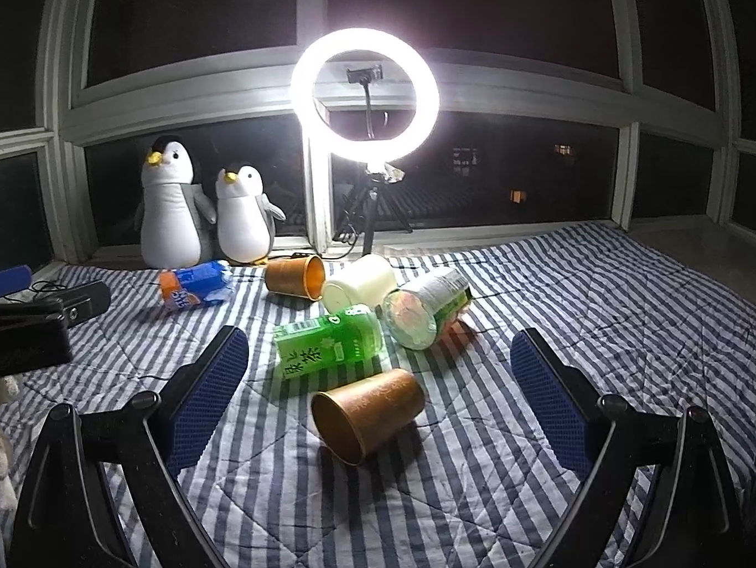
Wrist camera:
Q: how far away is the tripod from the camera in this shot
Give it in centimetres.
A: 61.4 centimetres.
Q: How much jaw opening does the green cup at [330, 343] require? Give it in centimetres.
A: 6.2 centimetres.
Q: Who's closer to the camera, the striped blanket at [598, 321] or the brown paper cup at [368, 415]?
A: The brown paper cup.
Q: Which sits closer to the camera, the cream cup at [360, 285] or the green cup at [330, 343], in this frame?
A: The green cup.
